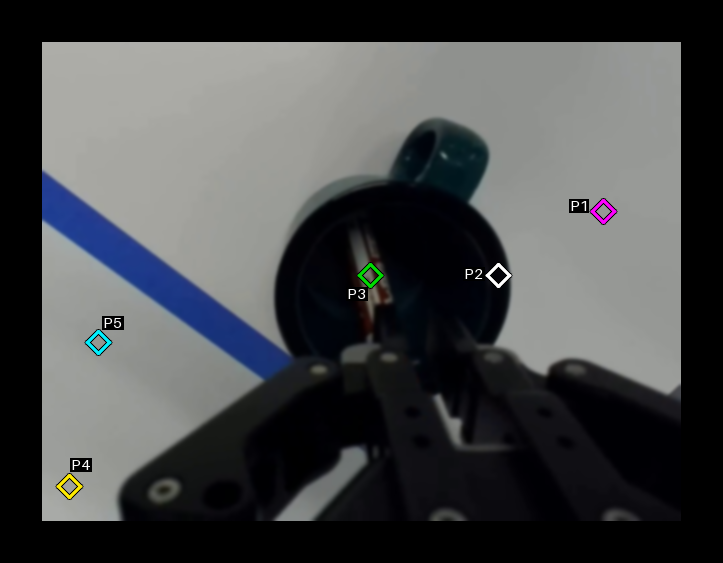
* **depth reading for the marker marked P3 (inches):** 9.3
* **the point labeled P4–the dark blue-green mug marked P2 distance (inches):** 12.0
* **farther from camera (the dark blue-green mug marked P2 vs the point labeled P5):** point labeled P5
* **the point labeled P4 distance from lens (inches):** 12.3
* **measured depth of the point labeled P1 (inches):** 12.1
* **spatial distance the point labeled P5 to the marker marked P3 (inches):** 6.9
